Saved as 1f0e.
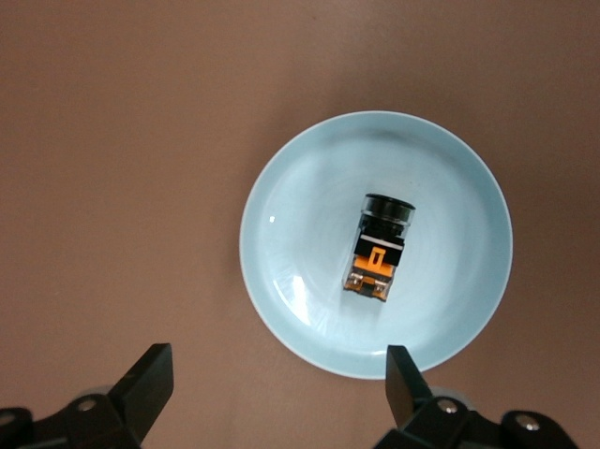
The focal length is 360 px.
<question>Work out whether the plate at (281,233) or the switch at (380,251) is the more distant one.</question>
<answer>The plate.</answer>
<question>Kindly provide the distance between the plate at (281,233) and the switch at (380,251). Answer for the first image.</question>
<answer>2.9 in.</answer>
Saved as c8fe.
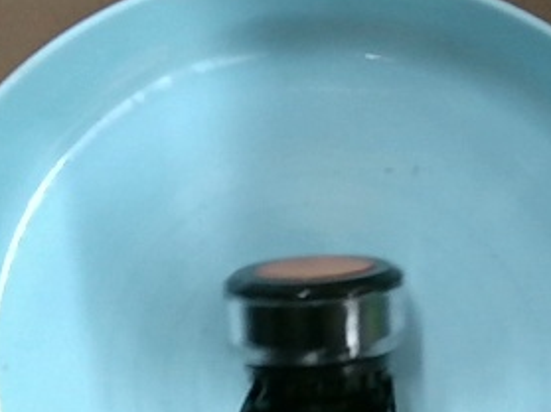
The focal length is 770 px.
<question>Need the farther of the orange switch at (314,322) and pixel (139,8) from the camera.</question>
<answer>Pixel (139,8).</answer>
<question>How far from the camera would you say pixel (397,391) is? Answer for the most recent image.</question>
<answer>6.6 in.</answer>
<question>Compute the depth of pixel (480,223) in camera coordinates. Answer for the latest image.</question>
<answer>6.3 in.</answer>
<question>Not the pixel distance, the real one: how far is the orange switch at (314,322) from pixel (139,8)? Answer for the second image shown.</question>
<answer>2.8 in.</answer>
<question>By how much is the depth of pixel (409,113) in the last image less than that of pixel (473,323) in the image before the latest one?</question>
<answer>3.6 in.</answer>
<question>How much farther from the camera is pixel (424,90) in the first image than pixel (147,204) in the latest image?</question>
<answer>3.5 in.</answer>
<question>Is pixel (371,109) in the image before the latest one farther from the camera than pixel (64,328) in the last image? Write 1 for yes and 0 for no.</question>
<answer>1</answer>
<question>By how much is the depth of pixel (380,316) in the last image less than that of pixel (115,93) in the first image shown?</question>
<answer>5.7 in.</answer>
